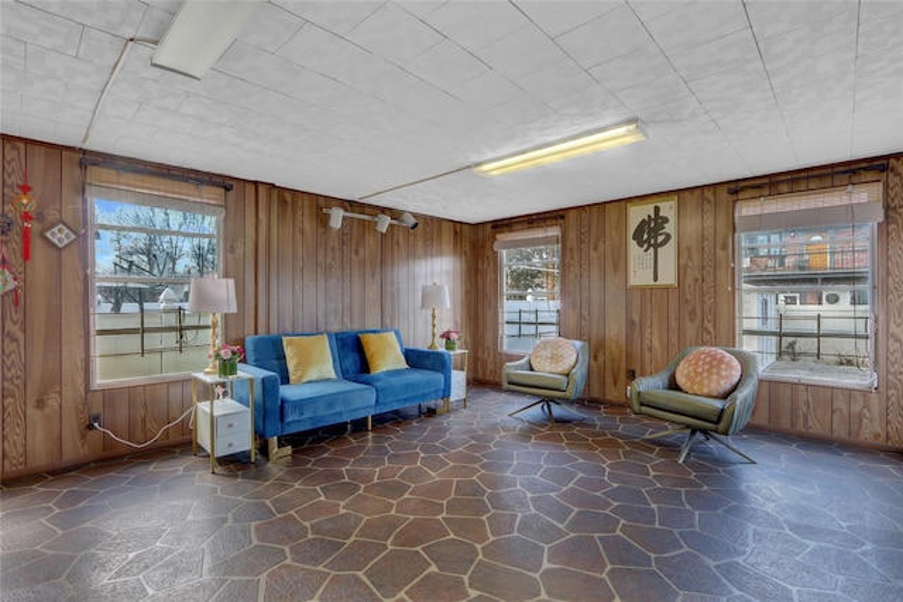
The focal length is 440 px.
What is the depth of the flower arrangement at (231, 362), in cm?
344.3
